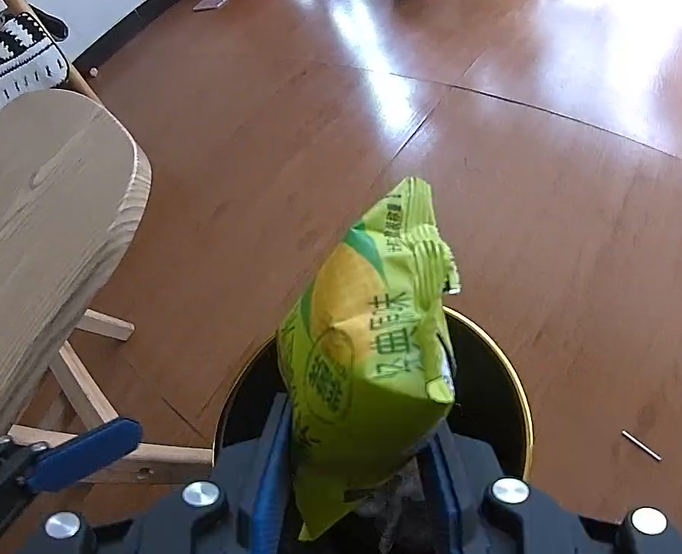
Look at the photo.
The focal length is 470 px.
[request] What distance is the spot at pixel column 415, row 25 from the camera at? Answer in mm. No need to be exact.
[reply] 1064 millimeters
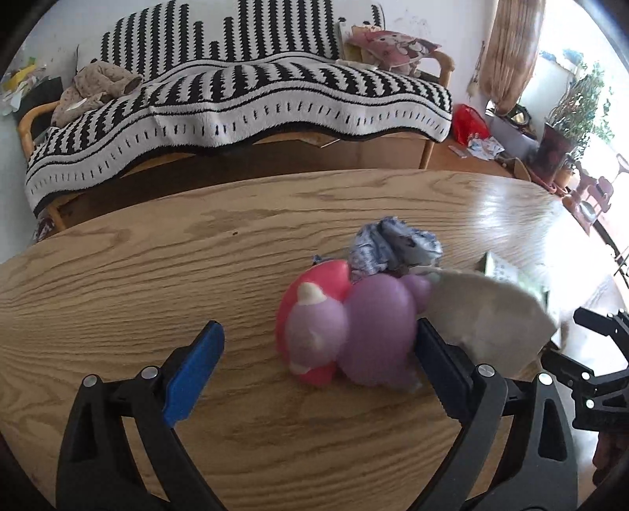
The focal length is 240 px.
[request] What distance is the spot at pixel column 141, row 129 from the camera at? Answer in mm. No need to be exact.
[reply] 451 millimeters
